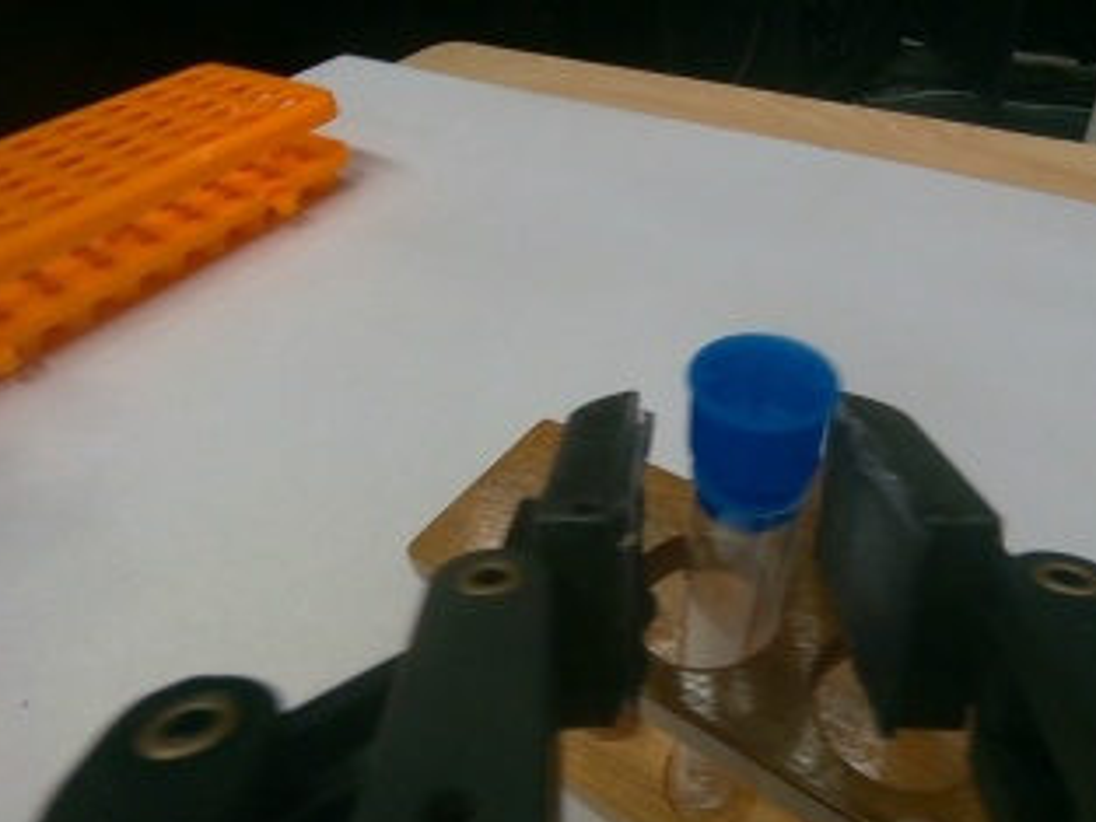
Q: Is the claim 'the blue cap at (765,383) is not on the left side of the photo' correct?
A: Yes
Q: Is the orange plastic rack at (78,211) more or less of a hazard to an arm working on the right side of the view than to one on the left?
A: Less
